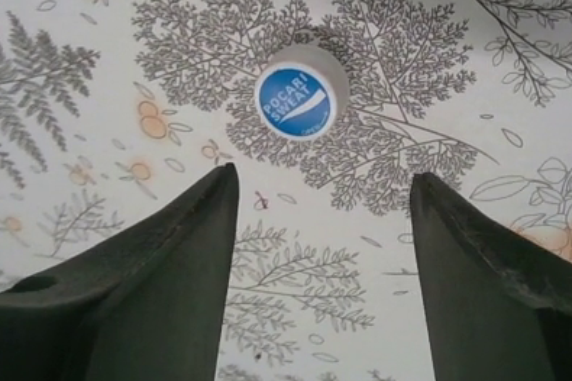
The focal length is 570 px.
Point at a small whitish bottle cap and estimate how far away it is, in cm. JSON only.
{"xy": [303, 89], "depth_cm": 18.3}
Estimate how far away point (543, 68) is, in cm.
17.5
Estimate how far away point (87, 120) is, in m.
0.233
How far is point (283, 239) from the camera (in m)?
0.233
